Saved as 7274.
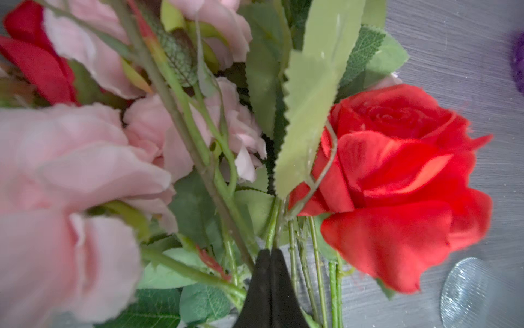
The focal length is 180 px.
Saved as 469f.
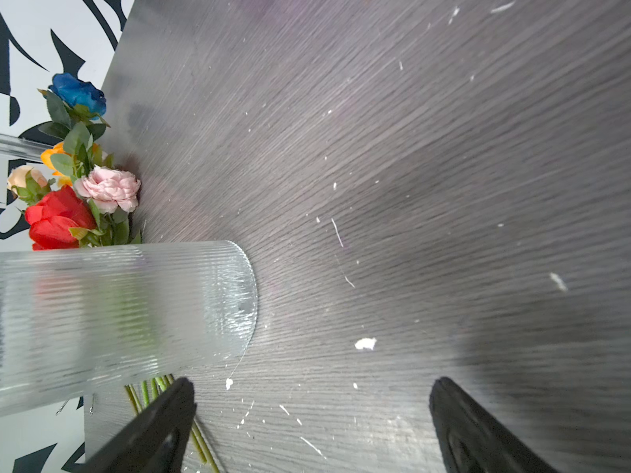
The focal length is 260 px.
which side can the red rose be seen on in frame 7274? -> right
